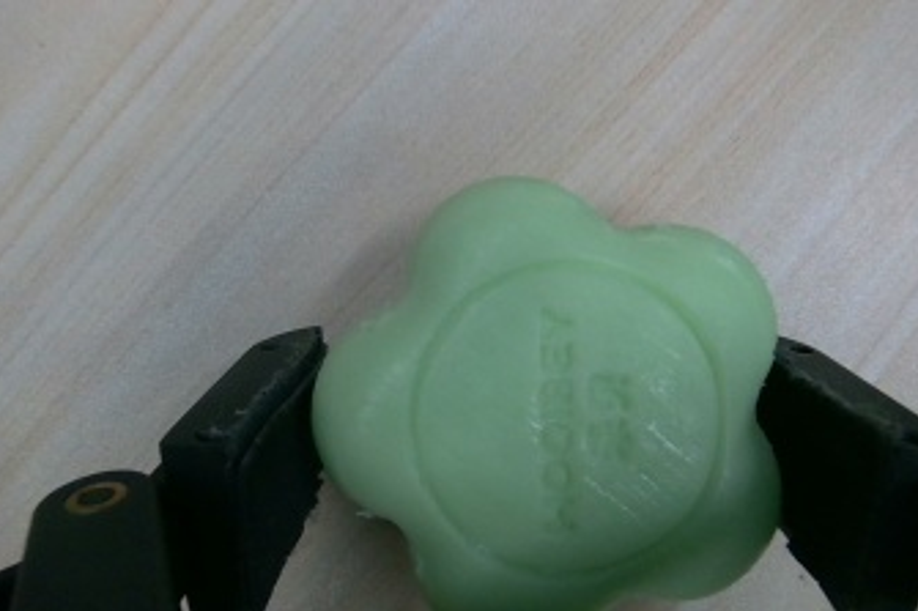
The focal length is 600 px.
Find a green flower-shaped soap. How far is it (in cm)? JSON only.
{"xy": [535, 428], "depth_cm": 7.2}
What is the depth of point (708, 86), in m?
0.111
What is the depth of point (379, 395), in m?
0.064
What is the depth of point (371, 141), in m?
0.110
